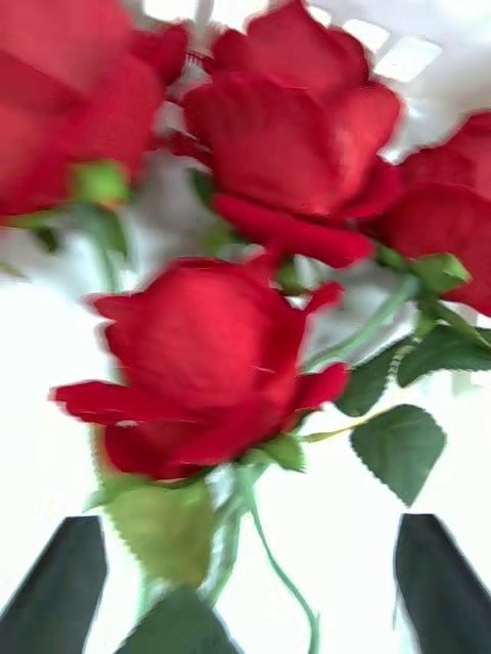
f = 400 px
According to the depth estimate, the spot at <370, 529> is 21 centimetres from the camera.
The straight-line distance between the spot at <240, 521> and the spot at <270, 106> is 17 centimetres.
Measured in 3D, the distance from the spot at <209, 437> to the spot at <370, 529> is 15 centimetres.
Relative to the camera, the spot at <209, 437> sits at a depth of 10 centimetres.
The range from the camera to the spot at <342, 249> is 12 centimetres.
